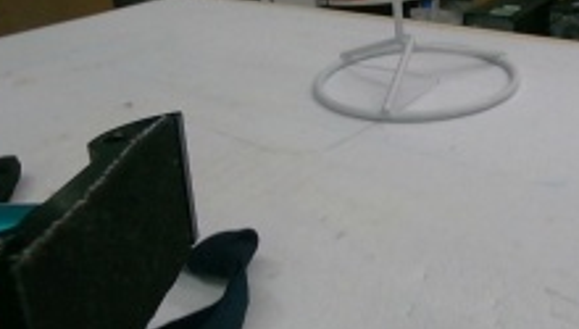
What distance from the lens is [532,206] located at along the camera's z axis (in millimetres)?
232

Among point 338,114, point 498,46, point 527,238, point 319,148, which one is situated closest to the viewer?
point 527,238

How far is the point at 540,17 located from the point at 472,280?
5.398ft

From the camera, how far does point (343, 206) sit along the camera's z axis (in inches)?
10.07

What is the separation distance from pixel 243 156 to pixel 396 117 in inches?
3.48

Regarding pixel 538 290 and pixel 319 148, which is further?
pixel 319 148

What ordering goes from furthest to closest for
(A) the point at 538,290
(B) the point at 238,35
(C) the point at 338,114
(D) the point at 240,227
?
1. (B) the point at 238,35
2. (C) the point at 338,114
3. (D) the point at 240,227
4. (A) the point at 538,290

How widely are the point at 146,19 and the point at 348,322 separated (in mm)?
525

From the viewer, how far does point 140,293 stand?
8.4cm

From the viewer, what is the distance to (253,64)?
1.490 ft

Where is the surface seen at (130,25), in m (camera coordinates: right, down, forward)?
(-0.164, -0.147, 0.625)

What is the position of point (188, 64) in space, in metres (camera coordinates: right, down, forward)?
(-0.080, -0.081, 0.475)

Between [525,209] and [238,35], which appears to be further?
[238,35]

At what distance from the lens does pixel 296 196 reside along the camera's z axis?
10.60 inches

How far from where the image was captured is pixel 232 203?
0.892 ft

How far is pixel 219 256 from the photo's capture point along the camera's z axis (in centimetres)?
22.3

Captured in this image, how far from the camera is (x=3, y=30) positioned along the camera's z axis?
6.217 ft

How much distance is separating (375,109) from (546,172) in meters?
0.121

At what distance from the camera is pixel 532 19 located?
1.582 meters

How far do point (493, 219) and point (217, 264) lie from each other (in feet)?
0.363

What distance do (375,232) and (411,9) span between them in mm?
2803

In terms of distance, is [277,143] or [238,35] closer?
[277,143]

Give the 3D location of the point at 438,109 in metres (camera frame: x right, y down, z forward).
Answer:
(0.089, -0.033, 0.335)
